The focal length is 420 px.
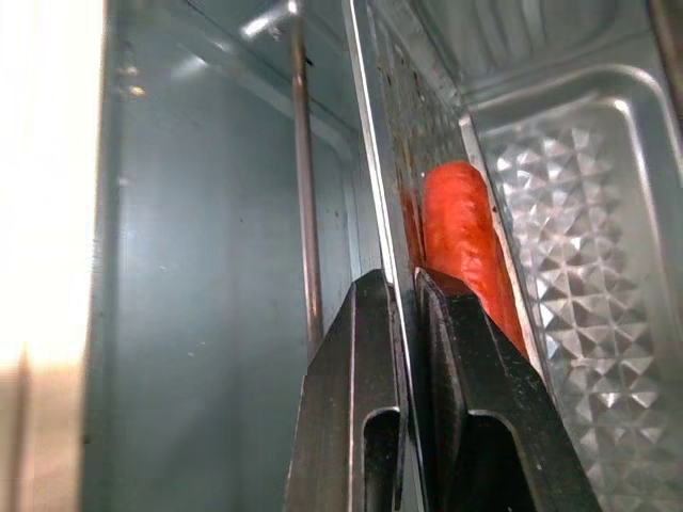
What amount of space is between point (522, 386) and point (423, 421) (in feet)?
0.069

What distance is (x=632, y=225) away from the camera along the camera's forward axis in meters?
0.205

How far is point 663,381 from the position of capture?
192 millimetres

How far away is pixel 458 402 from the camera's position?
61mm

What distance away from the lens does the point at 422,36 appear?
174 millimetres

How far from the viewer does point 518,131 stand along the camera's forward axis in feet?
0.753

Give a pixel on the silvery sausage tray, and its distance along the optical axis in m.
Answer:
[576,212], 0.219 m

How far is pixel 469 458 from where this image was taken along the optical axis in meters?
0.062

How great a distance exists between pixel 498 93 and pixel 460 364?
0.199 metres

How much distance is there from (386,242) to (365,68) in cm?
5.0

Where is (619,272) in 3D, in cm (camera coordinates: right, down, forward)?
(14.1, 0.8, 20.7)

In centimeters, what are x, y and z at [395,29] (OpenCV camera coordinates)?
(2.2, -8.6, 15.9)

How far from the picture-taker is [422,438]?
74mm

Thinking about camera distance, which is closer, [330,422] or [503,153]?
[330,422]

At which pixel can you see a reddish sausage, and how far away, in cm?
(464, 246), 11.3 cm

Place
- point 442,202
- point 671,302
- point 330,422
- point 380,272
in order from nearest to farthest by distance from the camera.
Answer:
point 330,422, point 380,272, point 442,202, point 671,302

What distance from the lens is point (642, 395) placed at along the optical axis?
195mm

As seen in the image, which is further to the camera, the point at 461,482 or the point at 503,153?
the point at 503,153
